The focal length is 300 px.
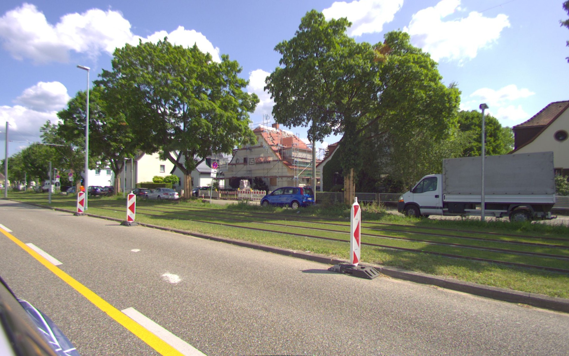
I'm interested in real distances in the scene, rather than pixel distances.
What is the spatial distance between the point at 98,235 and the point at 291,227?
247 inches

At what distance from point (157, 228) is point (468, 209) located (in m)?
12.6

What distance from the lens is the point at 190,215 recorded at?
16.5 meters

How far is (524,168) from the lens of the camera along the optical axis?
1146 centimetres

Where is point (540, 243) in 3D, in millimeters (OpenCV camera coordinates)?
(7131, 1764, 8090)

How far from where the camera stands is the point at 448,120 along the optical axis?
1360 centimetres

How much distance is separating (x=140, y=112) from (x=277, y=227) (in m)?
18.1

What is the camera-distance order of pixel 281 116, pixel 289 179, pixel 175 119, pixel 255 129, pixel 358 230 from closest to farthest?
pixel 358 230, pixel 281 116, pixel 175 119, pixel 289 179, pixel 255 129

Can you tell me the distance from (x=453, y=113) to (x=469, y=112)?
34282 mm

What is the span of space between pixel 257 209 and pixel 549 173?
1389cm

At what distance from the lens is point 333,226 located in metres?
11.5

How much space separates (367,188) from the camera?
24.7m

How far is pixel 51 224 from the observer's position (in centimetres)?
1181

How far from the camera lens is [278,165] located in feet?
125

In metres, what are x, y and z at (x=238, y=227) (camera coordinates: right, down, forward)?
(-1.56, 1.83, 10.95)

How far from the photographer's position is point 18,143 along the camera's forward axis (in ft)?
135

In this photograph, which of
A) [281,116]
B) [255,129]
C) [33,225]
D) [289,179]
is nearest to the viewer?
[33,225]

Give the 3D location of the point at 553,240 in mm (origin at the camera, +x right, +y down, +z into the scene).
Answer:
(7855, 1771, 8510)

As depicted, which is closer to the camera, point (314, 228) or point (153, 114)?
point (314, 228)

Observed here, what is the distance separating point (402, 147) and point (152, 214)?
57.3 feet

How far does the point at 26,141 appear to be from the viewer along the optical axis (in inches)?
1648

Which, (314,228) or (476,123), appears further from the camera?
(476,123)

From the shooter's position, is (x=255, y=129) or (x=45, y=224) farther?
(x=255, y=129)
